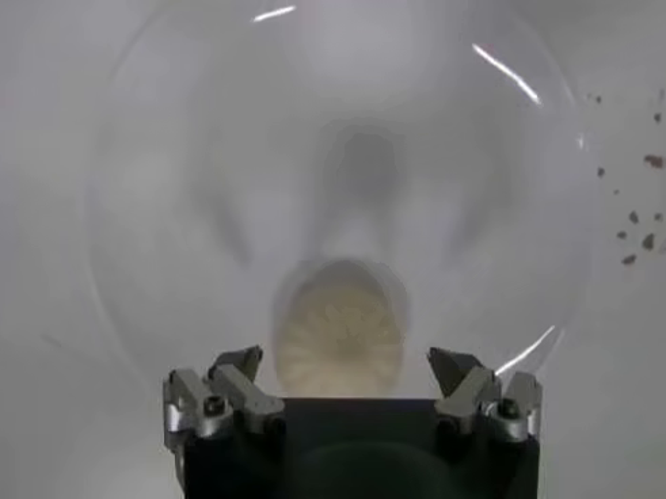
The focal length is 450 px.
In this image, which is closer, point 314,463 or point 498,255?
point 314,463

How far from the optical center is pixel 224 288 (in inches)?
11.22

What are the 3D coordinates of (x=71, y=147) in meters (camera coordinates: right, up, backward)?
(-0.167, 0.065, -0.278)

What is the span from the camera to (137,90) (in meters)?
0.268

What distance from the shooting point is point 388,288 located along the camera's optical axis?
0.290 m

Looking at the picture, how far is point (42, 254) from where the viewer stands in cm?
27.9

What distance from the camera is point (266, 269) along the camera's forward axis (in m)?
0.286

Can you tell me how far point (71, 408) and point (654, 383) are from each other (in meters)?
0.392

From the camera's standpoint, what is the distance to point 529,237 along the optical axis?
0.954 feet

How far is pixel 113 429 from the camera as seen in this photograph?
284 mm

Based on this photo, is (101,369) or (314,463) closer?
(314,463)

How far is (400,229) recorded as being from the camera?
0.291m

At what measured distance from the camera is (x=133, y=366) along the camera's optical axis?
283mm

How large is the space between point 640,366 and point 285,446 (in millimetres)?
283

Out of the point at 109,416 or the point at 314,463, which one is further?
the point at 109,416

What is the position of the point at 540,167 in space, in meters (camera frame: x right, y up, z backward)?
(0.133, 0.053, -0.286)

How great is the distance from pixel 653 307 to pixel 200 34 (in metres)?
0.346

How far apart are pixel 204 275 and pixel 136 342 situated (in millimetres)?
61

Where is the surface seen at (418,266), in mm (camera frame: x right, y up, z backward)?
(56, -11, -292)

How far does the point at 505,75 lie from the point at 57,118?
285 millimetres

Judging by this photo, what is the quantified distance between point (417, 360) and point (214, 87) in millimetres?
217
